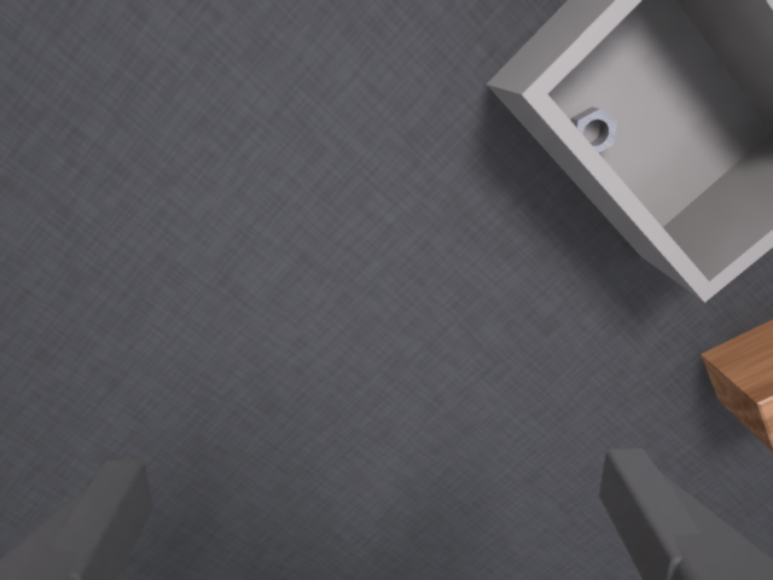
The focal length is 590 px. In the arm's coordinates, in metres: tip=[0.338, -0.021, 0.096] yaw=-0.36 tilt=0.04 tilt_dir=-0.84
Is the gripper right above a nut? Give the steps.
Nut: at (605, 127)
Where the gripper would land: (361, 257)
Error right in the picture ≈ 0.100 m
Error up in the picture ≈ 0.056 m
Picture right, in the arm's axes = (cos(yaw), sin(yaw)) = (cos(-0.36), sin(-0.36)) = (0.936, -0.352)
Picture up, in the arm's axes = (-sin(yaw), cos(yaw)) = (0.352, 0.936)
Move = error right · picture right + error up · picture up = 0.100 · (0.936, -0.352) + 0.056 · (0.352, 0.936) = (0.113, 0.017) m
New position = tip + move = (0.338, -0.021) + (0.113, 0.017) = (0.451, -0.004) m
Distance to move = √(0.113² + 0.017²) = 0.114 m
Lined up (within 0.02 m)? 0.114 ≥ 0.02, so no
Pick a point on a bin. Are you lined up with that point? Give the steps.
Bin: at (667, 128)
Where the gripper would land: (361, 257)
Error right in the picture ≈ 0.128 m
Error up in the picture ≈ 0.054 m
Picture right, in the arm's axes = (cos(yaw), sin(yaw)) = (cos(-0.36), sin(-0.36)) = (0.936, -0.352)
Picture up, in the arm's axes = (-sin(yaw), cos(yaw)) = (0.352, 0.936)
Move = error right · picture right + error up · picture up = 0.128 · (0.936, -0.352) + 0.054 · (0.352, 0.936) = (0.139, 0.005) m
New position = tip + move = (0.338, -0.021) + (0.139, 0.005) = (0.477, -0.016) m
Distance to move = √(0.139² + 0.005²) = 0.139 m
Lined up (within 0.02 m)? 0.139 ≥ 0.02, so no
